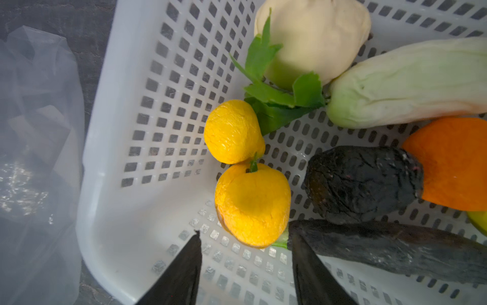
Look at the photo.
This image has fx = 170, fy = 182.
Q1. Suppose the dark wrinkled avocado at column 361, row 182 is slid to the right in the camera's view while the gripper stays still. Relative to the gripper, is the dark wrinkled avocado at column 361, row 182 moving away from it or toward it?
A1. away from it

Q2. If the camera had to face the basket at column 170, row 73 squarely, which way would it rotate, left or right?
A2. left

